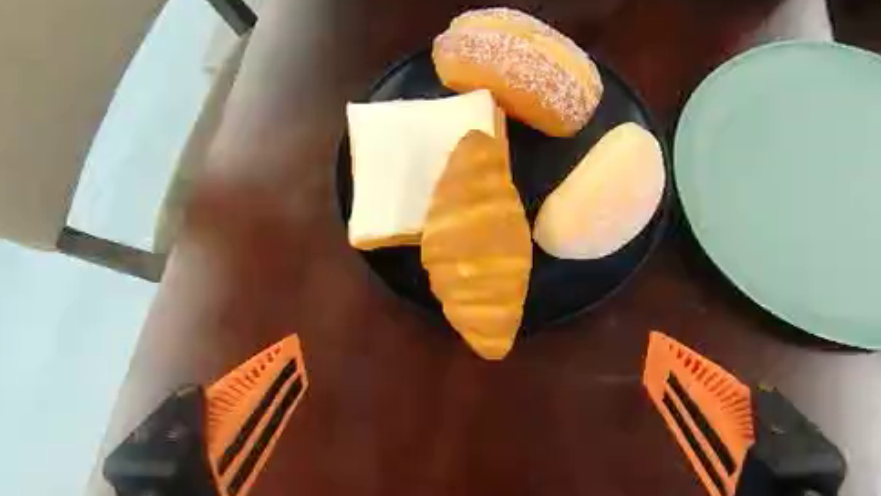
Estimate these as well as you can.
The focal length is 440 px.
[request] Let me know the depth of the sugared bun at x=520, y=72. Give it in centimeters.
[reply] about 31.6 centimeters
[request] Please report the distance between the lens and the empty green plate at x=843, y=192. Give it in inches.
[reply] about 13.3 inches
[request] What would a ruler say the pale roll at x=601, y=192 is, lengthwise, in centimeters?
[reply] about 10.4 centimeters
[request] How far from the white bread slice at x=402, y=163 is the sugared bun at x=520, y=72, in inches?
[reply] about 4.3 inches
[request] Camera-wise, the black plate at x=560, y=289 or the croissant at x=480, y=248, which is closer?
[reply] the croissant
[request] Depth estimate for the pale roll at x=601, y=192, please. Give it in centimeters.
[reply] about 28.8 centimeters
